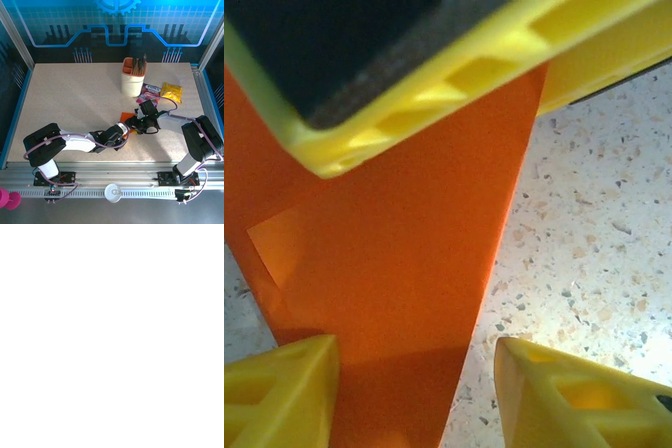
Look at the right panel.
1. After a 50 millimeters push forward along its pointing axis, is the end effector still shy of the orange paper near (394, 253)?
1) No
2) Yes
1) No
